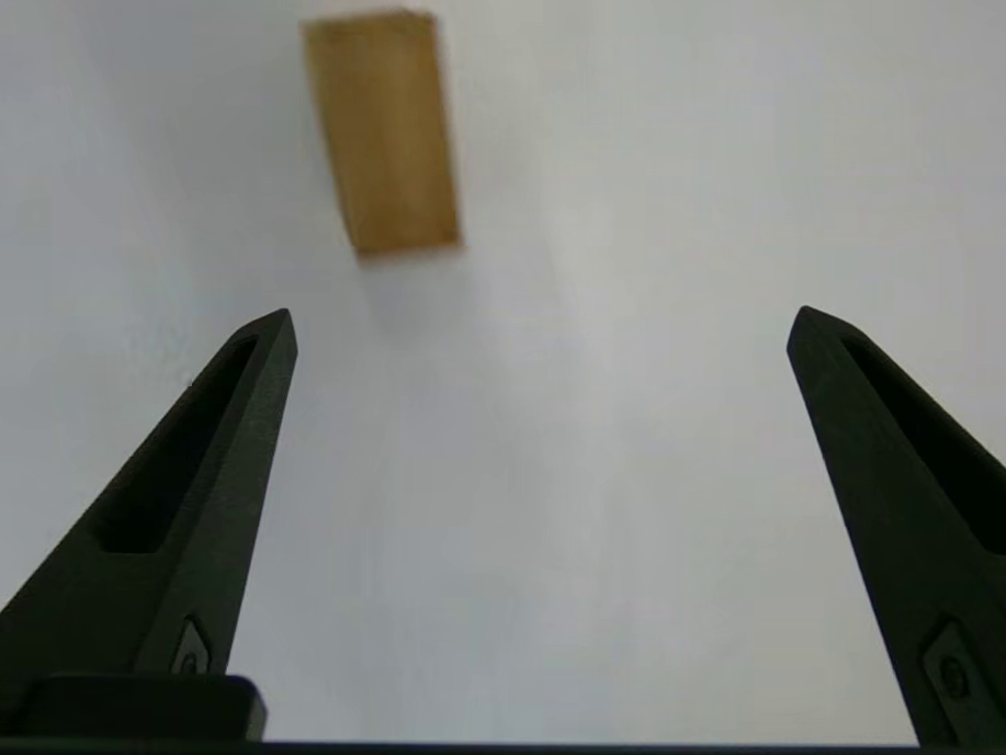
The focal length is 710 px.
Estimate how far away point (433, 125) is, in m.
0.19
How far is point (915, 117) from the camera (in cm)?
26.9
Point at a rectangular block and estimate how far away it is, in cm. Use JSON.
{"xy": [383, 130], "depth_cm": 18.7}
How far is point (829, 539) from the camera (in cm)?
32.3
